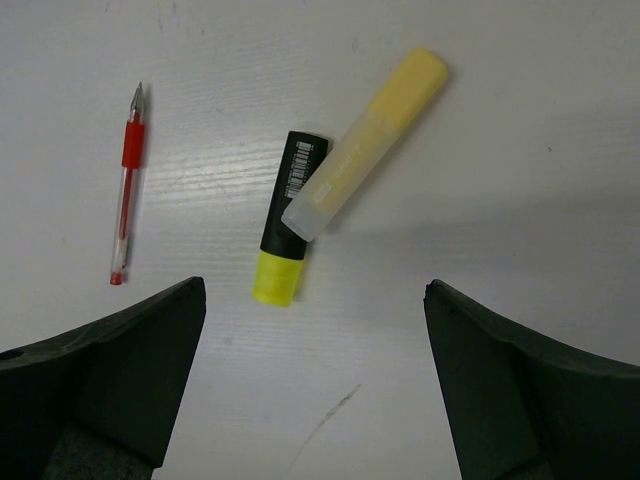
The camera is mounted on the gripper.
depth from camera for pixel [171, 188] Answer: It's about 25.7 cm away.
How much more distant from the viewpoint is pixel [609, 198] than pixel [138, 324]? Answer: Just about 10.8 cm.
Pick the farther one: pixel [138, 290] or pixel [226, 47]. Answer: My answer is pixel [138, 290].
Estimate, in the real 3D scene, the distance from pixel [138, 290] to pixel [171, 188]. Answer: I'd say 7.9 cm.
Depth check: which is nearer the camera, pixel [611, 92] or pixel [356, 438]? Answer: It's pixel [611, 92].
